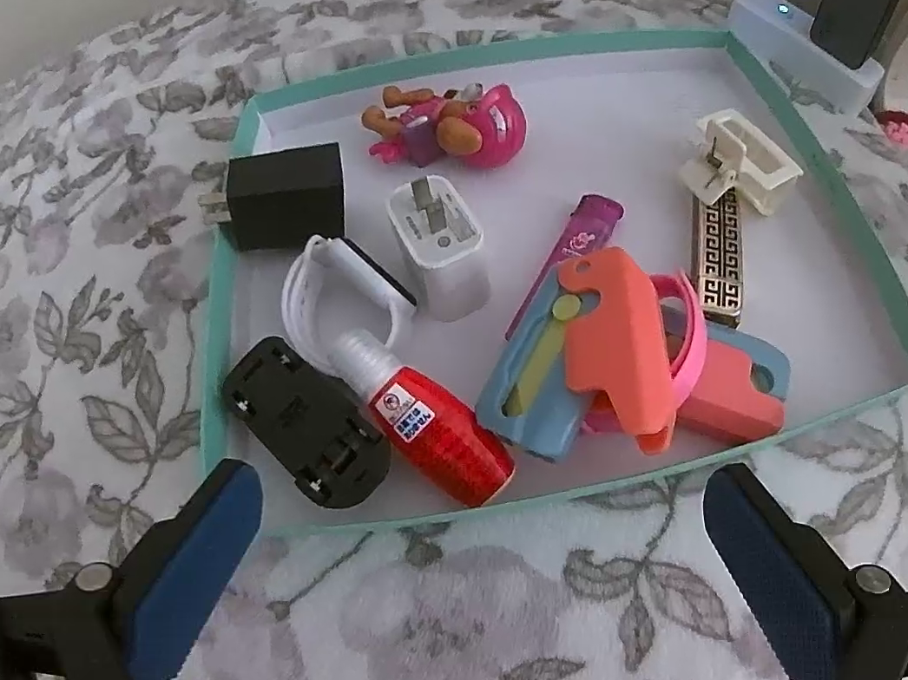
Operator: To end up at the red glue bottle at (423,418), does the tray at (610,105) have to move farther from the camera or closer to it?
[1] closer
[2] farther
Robot: 1
Operator: Is the white charger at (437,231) over 2.8 in across?
[1] No
[2] Yes
Robot: 1
Operator: Does the red glue bottle come in narrower than 2 in?
[1] No
[2] Yes
Robot: 2
